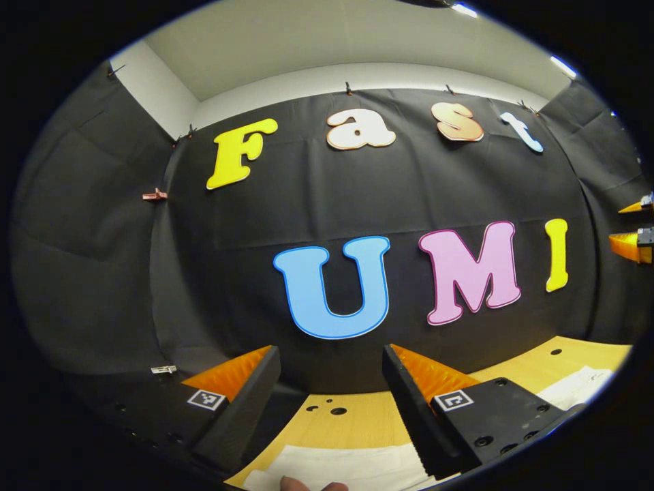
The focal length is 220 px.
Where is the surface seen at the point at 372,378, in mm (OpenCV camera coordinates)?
(132, 450, 527)

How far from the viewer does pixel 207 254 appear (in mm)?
612

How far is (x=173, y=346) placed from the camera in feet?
1.97

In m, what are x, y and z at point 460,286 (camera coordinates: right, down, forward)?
(0.361, 0.126, 0.504)

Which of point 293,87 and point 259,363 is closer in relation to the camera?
point 259,363

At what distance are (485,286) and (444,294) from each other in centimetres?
13.2

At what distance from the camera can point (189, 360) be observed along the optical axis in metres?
0.59

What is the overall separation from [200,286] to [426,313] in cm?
68.9

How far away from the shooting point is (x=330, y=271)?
1.853 ft

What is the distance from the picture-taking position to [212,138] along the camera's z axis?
661 mm

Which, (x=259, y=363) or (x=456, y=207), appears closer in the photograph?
(x=259, y=363)

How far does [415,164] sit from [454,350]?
2.093 ft

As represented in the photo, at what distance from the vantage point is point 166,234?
2.090 feet

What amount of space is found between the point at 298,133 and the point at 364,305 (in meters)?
0.63

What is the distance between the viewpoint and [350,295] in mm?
555

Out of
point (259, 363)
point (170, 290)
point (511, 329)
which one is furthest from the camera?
point (170, 290)

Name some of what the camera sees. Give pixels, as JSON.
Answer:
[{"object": "white trousers", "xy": [347, 467]}]

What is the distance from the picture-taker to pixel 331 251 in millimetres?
567
